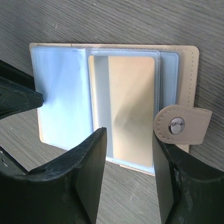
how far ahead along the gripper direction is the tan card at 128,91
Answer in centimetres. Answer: about 2.7 centimetres
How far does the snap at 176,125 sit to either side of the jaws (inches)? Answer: 1.2 inches to the right
